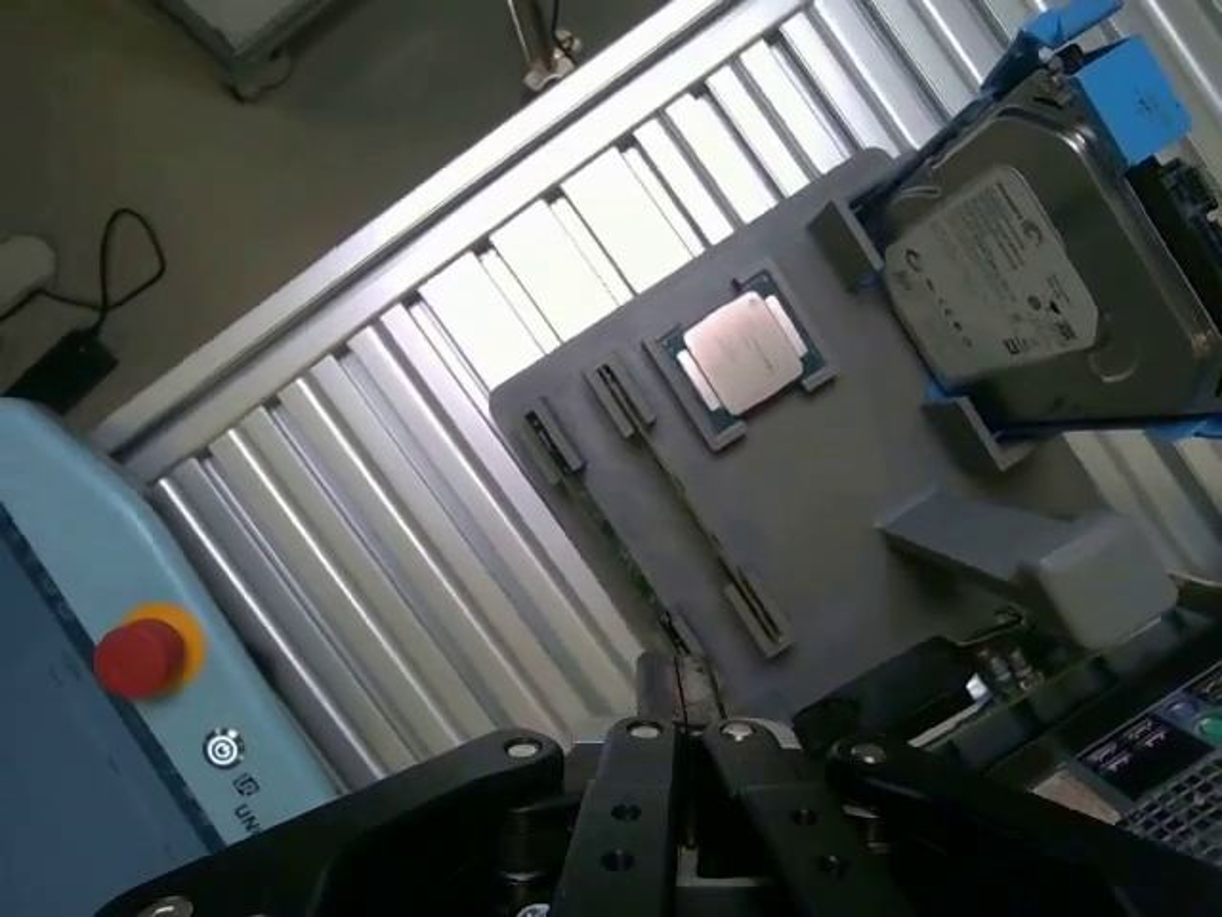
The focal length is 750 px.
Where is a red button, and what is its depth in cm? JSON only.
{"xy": [138, 658], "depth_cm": 28.7}
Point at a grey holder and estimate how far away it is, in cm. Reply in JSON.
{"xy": [1089, 574], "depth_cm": 19.4}
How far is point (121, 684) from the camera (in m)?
0.29
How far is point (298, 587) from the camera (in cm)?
34.8
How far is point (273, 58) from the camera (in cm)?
114.0
